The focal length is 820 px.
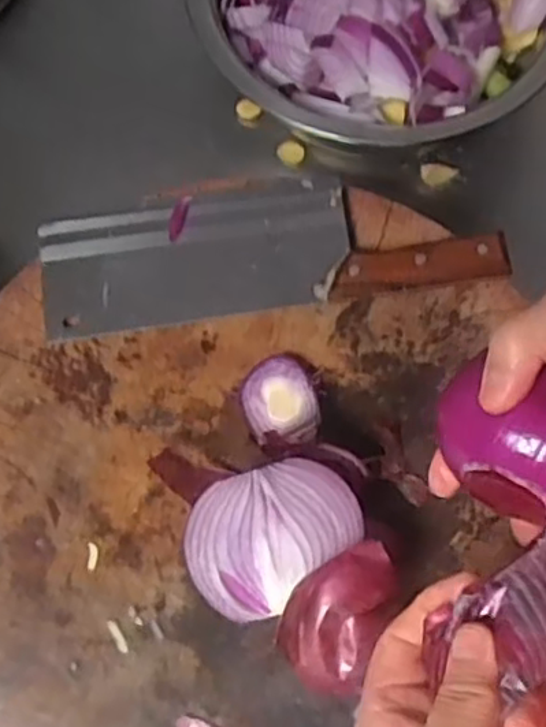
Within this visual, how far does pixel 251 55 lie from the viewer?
2.012 ft

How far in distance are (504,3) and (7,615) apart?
556 mm

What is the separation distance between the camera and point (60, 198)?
2.461ft

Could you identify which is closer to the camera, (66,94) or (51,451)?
(51,451)

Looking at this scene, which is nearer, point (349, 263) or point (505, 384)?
point (505, 384)

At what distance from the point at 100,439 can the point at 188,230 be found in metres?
0.15

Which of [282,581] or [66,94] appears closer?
[282,581]

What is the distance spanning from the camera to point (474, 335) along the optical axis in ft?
1.77

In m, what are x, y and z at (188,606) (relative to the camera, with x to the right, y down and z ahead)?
(-0.051, 0.148, 0.498)

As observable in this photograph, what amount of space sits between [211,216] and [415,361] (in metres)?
0.17

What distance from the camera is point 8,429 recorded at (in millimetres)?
541

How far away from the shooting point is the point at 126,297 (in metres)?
0.56

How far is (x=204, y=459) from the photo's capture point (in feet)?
1.72

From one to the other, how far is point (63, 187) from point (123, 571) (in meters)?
0.38

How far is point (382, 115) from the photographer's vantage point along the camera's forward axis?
0.60 m

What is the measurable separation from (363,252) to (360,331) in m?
0.05

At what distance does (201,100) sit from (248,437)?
370 millimetres

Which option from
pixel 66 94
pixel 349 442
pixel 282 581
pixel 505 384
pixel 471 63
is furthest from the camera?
pixel 66 94

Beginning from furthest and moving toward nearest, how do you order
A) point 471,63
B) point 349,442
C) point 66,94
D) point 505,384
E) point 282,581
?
1. point 66,94
2. point 471,63
3. point 349,442
4. point 282,581
5. point 505,384

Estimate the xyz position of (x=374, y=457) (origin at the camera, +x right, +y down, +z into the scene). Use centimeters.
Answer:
(6.3, 5.9, 50.9)

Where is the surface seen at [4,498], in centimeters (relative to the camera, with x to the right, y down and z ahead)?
(-16.7, 8.5, 52.6)

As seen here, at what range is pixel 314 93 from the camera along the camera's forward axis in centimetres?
60.1

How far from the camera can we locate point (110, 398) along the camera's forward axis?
544 millimetres
